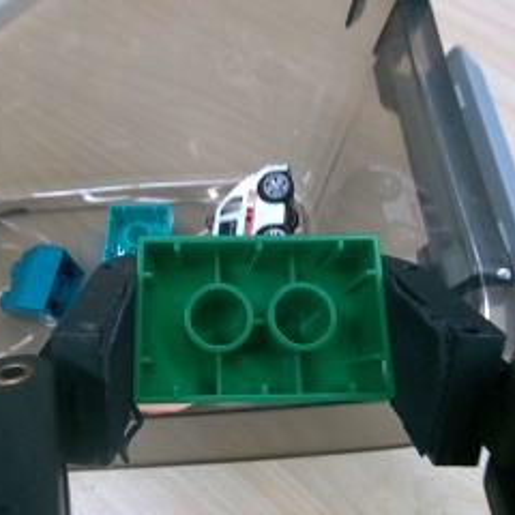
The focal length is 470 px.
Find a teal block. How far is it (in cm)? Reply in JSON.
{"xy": [43, 282], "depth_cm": 21.5}
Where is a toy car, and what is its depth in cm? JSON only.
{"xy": [256, 202], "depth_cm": 21.6}
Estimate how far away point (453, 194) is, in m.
0.121
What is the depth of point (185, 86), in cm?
30.2
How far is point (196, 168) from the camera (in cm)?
27.7
